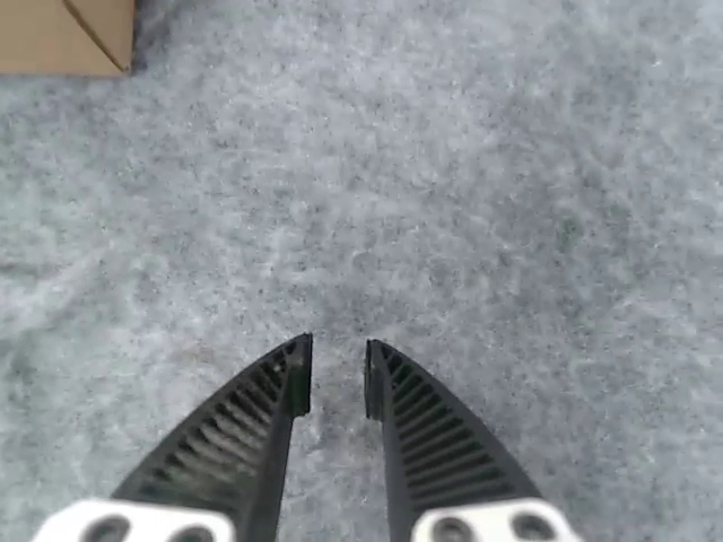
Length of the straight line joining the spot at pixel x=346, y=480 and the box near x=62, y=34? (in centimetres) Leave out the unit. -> 15.4
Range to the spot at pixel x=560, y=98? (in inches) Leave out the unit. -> 7.1
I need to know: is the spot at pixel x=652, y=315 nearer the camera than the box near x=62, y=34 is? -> no
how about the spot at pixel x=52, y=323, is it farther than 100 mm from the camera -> yes
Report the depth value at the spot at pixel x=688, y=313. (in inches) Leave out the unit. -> 6.7
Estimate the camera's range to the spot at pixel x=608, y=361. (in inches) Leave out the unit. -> 6.5
